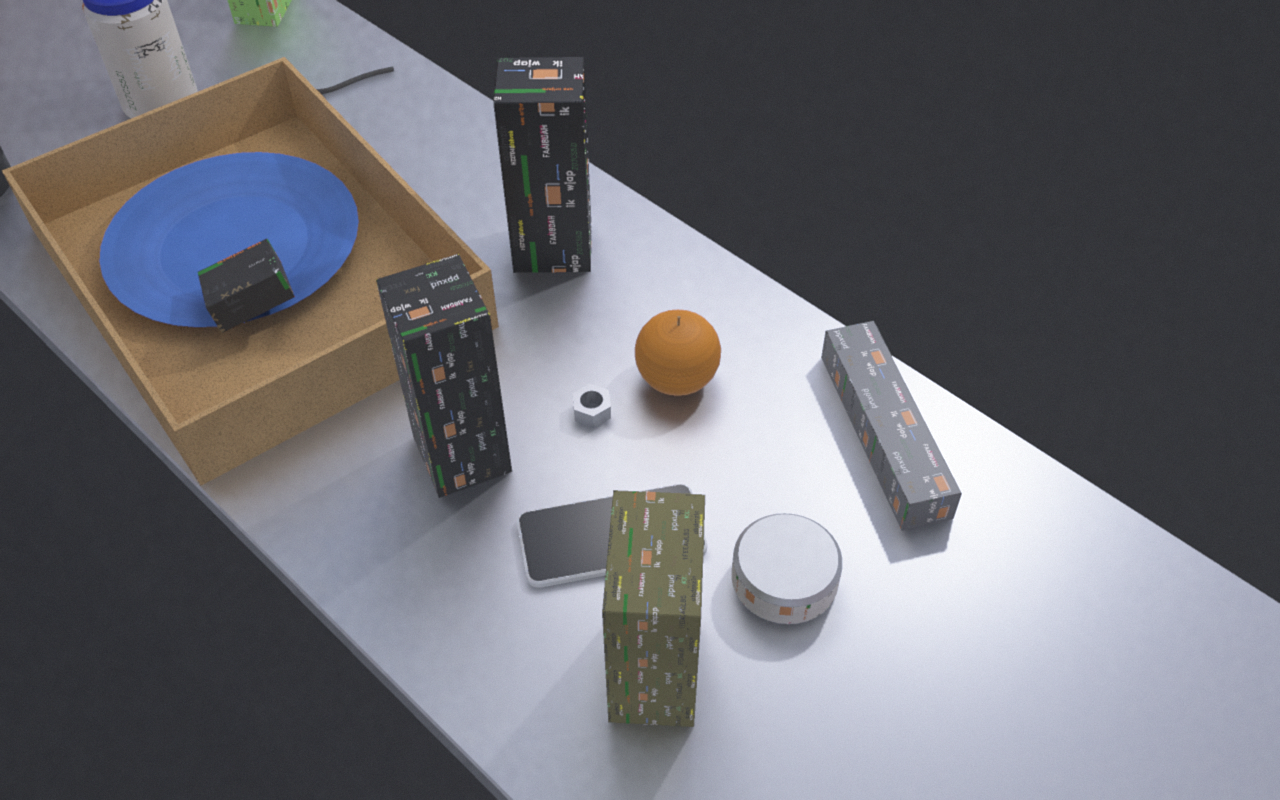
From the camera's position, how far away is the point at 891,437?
1033 mm

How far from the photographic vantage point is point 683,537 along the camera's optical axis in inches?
32.46

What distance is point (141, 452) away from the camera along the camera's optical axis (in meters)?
2.253

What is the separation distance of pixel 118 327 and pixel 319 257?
0.640ft

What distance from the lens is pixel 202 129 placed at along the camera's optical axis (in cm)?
129.9

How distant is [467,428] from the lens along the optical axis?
0.991m

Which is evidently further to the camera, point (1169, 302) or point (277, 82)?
point (1169, 302)

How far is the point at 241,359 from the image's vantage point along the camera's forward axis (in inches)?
44.80

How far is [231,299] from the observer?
1104 millimetres

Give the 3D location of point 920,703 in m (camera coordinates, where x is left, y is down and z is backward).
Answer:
(-0.208, 0.225, -0.923)

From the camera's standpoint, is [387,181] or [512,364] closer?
[512,364]

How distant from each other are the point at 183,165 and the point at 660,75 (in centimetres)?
180.7

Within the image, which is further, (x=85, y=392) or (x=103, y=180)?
(x=85, y=392)

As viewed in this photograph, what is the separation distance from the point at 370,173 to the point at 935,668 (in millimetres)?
721

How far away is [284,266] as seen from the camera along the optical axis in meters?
1.209

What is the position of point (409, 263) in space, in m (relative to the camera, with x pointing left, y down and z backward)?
(0.225, -0.133, -1.216)

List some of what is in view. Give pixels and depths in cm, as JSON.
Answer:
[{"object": "nut", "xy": [594, 414], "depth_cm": 107.7}]

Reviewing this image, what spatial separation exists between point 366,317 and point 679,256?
1.009 ft
